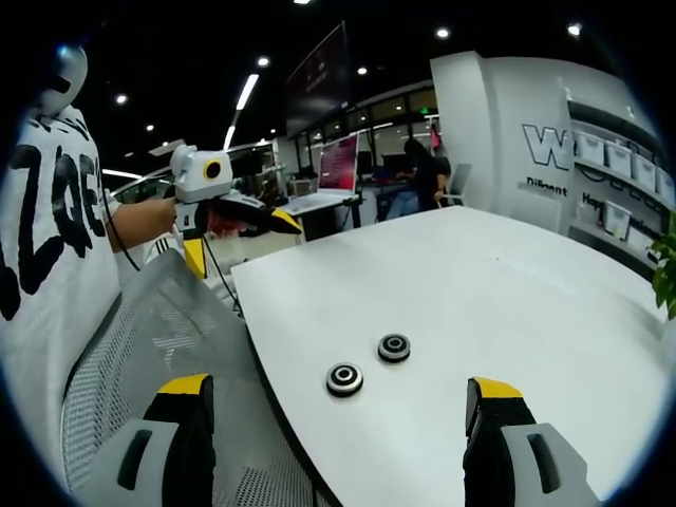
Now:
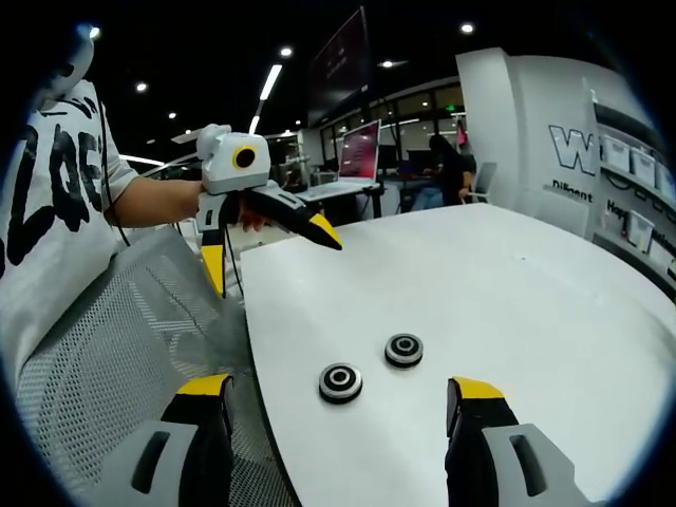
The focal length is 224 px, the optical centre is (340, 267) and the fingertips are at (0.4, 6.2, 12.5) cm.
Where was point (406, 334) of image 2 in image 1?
[395, 334]
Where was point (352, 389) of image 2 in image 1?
[355, 383]
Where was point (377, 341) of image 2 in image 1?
[370, 341]
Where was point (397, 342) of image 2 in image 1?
[388, 342]
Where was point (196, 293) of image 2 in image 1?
[203, 311]
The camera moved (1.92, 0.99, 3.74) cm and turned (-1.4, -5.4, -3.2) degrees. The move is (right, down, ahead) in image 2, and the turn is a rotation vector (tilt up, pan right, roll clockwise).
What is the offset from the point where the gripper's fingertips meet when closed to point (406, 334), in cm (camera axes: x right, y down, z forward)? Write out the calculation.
Match in image 1: (395, 334)
Lens distortion: small
With the camera's turn undone = (395, 334) rotated by (1.4, 5.4, 3.2) degrees = (414, 333)
Parallax in x = 414 - 406 = 8 px, too small to triangulate
Depth by eye ~ 24.3 cm
Right of the camera ~ 7.6 cm
Down from the camera ~ 7.7 cm
Offset = (right, down, depth) - fingertips = (7.6, 7.7, 24.3) - (0.4, 6.2, 12.5) = (7.2, 1.5, 11.8) cm
Between the fingers? no
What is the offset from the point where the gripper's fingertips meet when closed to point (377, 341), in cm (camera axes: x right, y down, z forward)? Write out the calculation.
Match in image 1: (370, 341)
Lens distortion: small
With the camera's turn undone = (370, 341) rotated by (1.4, 5.4, 3.2) degrees = (387, 338)
Parallax in x = 387 - 377 = 10 px
Pixels from centre = 387 - 340 = 47 px
Depth = (focal length * move right - pixels from centre * move ahead) / parallax = (224 * 1.92 - 47 * 3.74) / 10 = (430.08 - 175.78) / 10 = 254.3 / 10 = 25.4 cm
Right of the camera ~ 4.4 cm
Down from the camera ~ 8.8 cm
Offset = (right, down, depth) - fingertips = (4.4, 8.8, 25.4) - (0.4, 6.2, 12.5) = (4.0, 2.6, 12.9) cm
Between the fingers? no
